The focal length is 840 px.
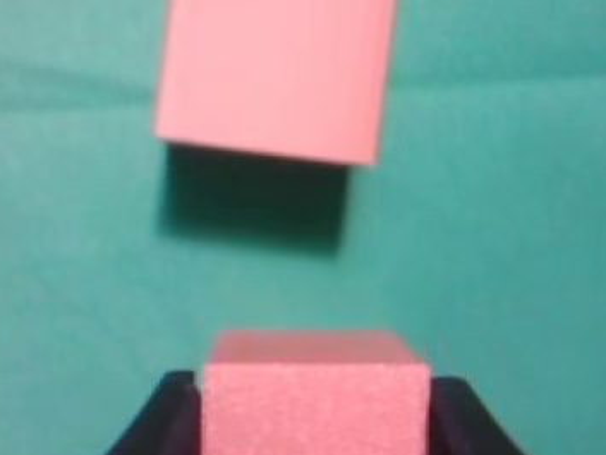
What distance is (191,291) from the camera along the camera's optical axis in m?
0.138

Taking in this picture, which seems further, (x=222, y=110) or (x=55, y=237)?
(x=55, y=237)

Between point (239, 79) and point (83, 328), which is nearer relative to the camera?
point (239, 79)

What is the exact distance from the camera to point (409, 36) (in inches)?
5.43

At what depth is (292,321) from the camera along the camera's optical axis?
139mm

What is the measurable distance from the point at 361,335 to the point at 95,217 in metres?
0.047

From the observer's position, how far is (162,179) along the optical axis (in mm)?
136

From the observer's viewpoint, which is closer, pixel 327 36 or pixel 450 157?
pixel 327 36

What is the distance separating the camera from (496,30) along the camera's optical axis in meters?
0.139

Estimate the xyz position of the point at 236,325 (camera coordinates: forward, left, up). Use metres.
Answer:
(0.139, 0.011, -0.016)

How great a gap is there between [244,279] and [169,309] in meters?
0.013

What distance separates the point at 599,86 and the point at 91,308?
92 mm

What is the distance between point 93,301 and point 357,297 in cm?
4.3

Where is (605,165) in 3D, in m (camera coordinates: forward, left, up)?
(0.142, -0.051, 0.011)

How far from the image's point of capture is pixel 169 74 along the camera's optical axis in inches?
4.20

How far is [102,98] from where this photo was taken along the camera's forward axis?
5.29 inches

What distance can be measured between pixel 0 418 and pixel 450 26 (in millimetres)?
97

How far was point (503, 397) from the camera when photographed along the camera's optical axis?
14.4 cm

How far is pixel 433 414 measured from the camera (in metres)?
0.109

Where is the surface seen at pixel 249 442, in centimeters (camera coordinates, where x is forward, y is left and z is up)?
(10.9, 0.7, -2.7)
